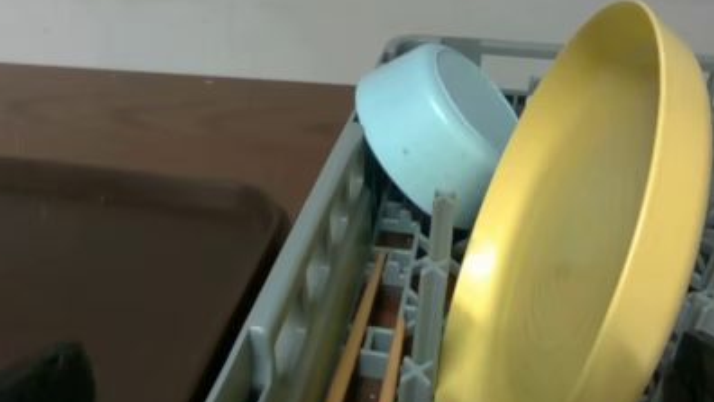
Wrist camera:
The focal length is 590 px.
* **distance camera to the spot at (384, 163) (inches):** 12.5
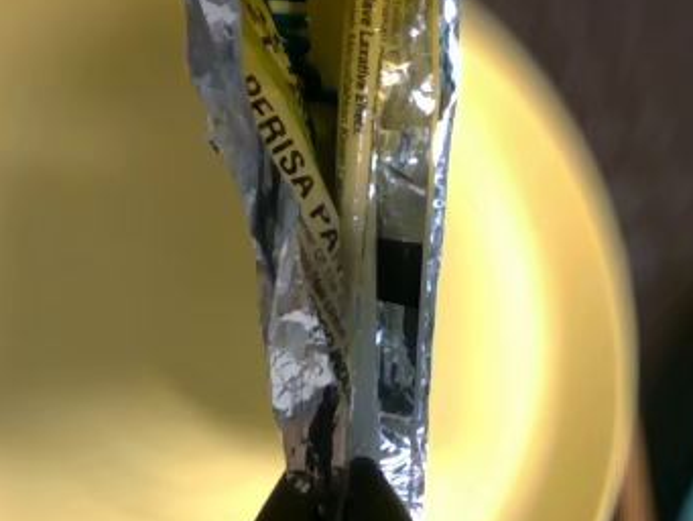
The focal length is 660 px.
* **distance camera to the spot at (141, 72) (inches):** 6.0
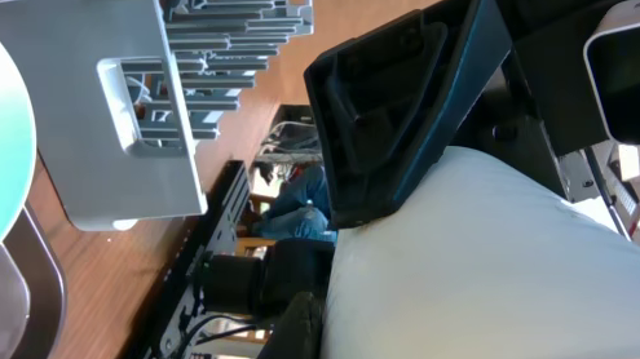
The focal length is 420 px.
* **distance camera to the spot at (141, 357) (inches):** 14.6
